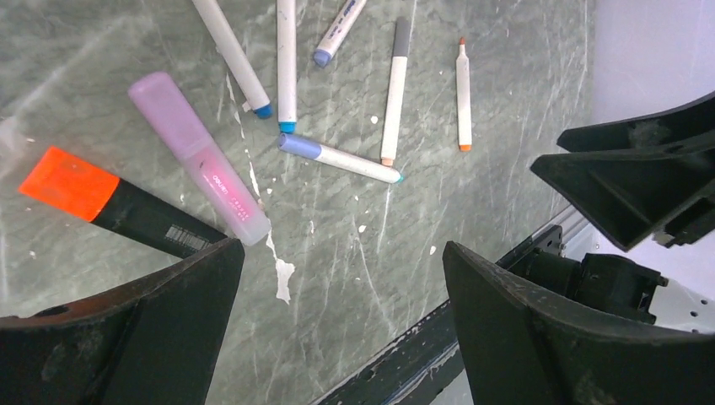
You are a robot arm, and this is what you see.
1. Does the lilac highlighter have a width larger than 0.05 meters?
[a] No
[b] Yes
[a] No
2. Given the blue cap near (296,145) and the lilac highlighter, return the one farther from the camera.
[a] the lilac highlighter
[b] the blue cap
[b] the blue cap
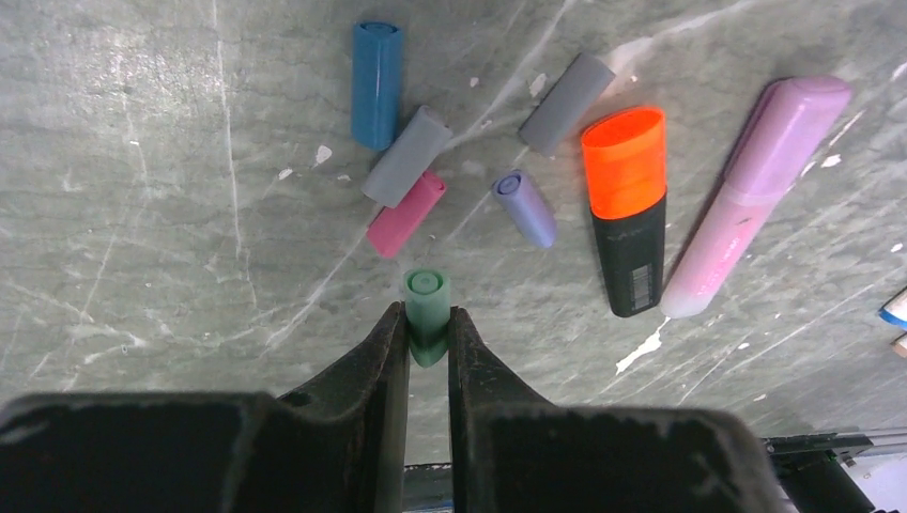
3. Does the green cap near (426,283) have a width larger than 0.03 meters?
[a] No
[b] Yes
[a] No
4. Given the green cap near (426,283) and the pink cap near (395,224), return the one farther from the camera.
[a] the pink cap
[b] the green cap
[a] the pink cap
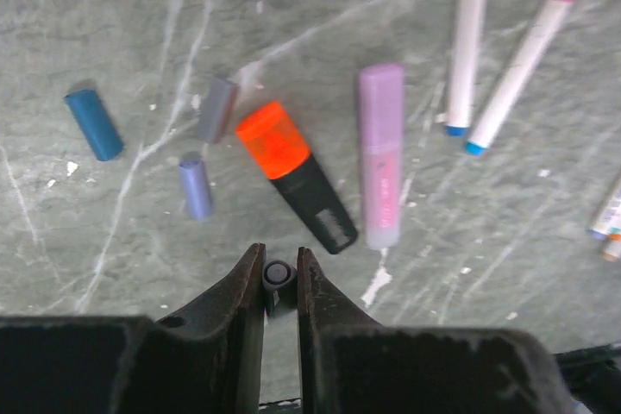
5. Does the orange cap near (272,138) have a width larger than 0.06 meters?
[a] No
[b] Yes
[a] No
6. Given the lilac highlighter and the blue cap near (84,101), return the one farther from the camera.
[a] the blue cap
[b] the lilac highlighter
[b] the lilac highlighter
